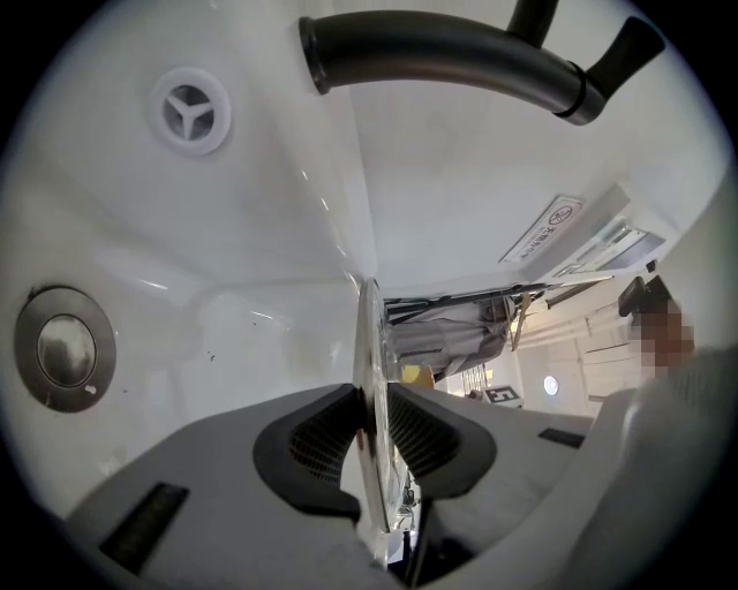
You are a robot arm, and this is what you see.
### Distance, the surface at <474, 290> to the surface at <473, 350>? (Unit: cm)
35.9 centimetres or so.

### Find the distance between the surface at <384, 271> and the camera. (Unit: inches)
The surface at <384, 271> sits about 15.9 inches away.

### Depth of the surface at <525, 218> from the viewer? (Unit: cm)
Roughly 26.4 centimetres from the viewpoint.

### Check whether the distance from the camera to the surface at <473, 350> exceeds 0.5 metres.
yes

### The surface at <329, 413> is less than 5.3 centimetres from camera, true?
no

